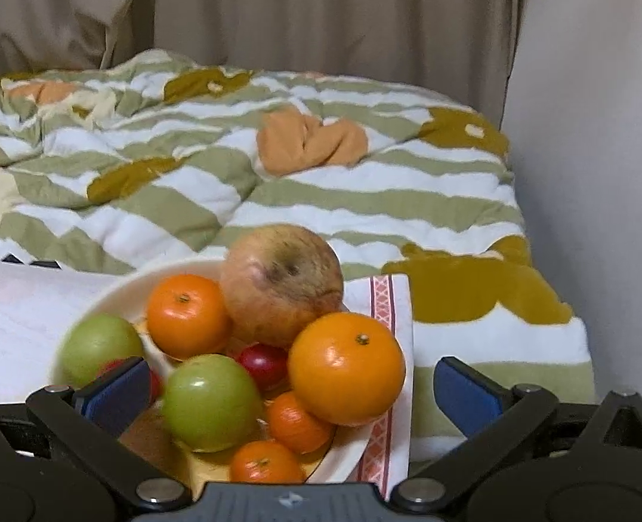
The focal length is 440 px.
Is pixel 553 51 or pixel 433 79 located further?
pixel 433 79

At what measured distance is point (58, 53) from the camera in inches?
45.01

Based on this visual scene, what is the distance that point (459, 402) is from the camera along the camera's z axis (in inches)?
4.61

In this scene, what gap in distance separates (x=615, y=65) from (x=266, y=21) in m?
0.99

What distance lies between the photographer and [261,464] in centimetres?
20.4

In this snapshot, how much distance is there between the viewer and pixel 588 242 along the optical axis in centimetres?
73.5

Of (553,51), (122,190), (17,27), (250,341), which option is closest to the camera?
(250,341)

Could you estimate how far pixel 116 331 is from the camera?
0.24 meters

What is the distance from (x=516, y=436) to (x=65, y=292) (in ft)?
1.16

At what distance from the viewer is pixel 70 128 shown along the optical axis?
32.87 inches

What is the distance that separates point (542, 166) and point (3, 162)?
1231 mm

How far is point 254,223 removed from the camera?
70.9 cm

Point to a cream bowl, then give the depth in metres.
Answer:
(116, 290), 0.285 metres

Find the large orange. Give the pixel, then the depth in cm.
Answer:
(346, 367), 20.7 cm

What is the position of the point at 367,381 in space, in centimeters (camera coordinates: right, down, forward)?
(2.3, 5.7, 20.5)

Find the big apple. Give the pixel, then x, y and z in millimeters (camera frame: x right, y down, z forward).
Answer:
[283,283], at (-20, 12, 237)

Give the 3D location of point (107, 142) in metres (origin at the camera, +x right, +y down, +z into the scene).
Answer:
(-0.444, -0.249, 0.838)

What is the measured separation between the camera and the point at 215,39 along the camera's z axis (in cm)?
126.6

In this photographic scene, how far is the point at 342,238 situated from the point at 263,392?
0.40 meters

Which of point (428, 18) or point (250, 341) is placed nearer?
point (250, 341)
